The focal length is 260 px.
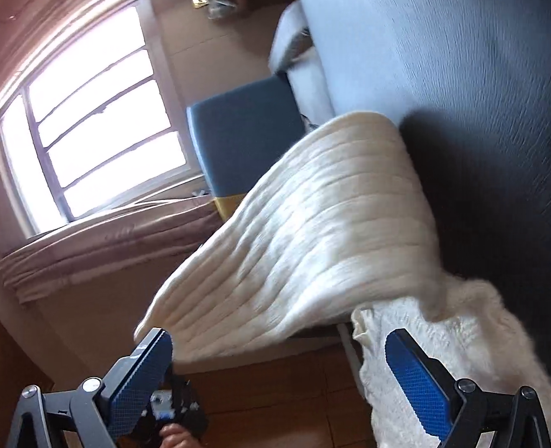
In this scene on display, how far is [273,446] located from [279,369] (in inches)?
23.03

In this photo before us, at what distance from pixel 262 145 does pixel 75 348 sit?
2033 mm

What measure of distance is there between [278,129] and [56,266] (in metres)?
1.41

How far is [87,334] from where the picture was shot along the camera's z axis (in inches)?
54.15

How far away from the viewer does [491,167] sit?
0.08 m

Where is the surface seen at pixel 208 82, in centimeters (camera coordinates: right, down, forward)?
(-30.1, -65.1, 102.3)

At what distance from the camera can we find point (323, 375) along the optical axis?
148.6 cm

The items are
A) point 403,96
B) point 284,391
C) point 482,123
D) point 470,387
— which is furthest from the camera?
point 284,391

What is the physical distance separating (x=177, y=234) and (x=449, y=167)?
45.88 inches

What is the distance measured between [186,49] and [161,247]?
0.96m

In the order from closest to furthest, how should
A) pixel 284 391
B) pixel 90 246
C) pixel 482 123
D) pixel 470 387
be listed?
pixel 470 387
pixel 482 123
pixel 90 246
pixel 284 391

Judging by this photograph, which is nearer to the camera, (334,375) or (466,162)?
(466,162)

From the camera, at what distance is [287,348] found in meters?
1.67

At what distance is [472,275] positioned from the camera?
11.6 centimetres

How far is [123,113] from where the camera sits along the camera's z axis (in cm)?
111.0

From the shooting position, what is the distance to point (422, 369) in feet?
0.23

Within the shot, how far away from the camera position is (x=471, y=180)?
10.2 centimetres

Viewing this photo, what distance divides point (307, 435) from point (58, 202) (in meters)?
2.11

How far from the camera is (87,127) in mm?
1113

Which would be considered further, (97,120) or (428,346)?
(97,120)

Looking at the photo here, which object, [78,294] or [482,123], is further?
[78,294]

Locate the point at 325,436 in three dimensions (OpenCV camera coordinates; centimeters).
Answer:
(29.1, 120.3, 108.2)

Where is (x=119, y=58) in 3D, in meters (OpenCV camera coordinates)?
(-0.819, -0.913, 0.975)
